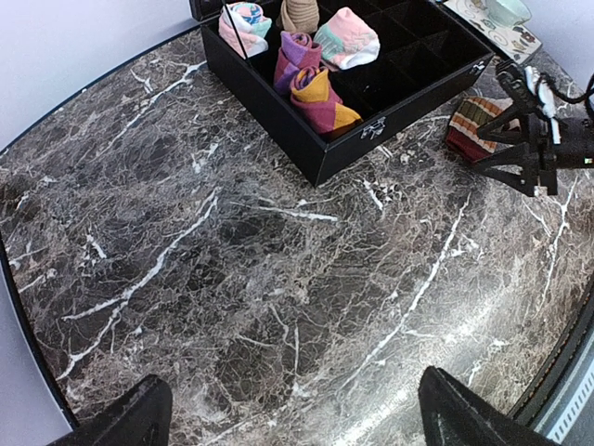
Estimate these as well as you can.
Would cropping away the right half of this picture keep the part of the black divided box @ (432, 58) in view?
no
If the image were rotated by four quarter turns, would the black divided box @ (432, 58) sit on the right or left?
right
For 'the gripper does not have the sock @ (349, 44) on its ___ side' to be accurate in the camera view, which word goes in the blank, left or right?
left
